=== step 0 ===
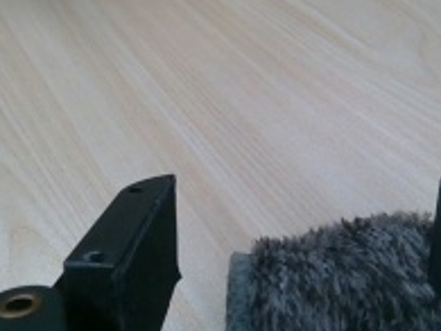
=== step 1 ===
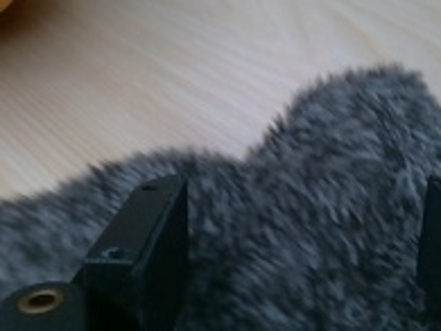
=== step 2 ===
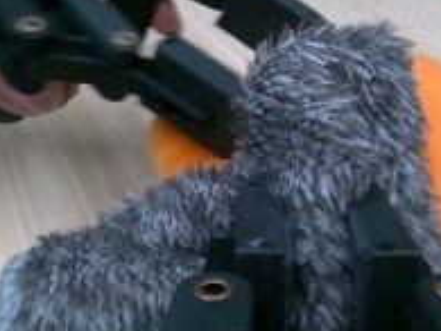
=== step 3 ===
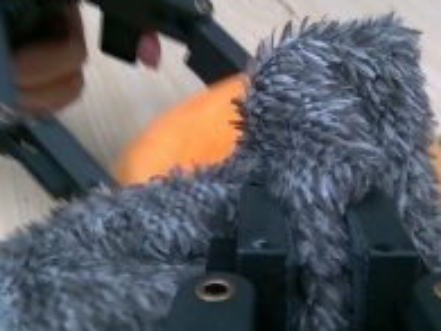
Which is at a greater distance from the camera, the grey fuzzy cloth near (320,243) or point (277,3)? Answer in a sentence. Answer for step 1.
Point (277,3) is farther.
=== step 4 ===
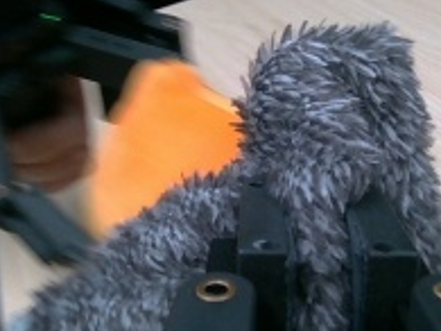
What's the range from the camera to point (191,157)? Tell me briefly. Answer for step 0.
Maybe 19.0 centimeters.
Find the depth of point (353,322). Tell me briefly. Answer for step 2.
Roughly 7.8 centimeters from the viewpoint.
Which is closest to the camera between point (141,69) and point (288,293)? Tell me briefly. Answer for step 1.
Point (288,293), it seems.
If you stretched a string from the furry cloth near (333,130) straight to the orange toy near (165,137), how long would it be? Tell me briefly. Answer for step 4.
roughly 5.9 centimeters
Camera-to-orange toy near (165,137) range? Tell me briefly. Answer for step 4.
13.4 centimeters or so.
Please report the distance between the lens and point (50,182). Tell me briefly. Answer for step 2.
Close to 24.3 centimeters.
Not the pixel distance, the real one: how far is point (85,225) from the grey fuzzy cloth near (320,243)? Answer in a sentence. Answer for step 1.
That's roughly 4.2 centimeters.
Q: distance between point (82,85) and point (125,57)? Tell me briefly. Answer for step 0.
Close to 2.4 centimeters.
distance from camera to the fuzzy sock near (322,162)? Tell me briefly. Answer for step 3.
Somewhere near 8.5 centimeters.
